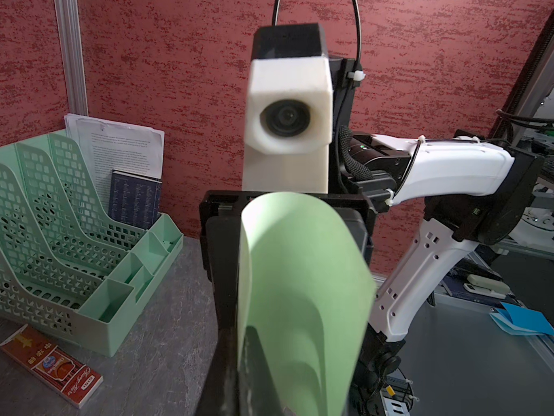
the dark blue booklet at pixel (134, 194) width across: 5.1 inches.
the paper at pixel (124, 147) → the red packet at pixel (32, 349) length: 17.0 inches.
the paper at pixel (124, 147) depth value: 27.6 inches.
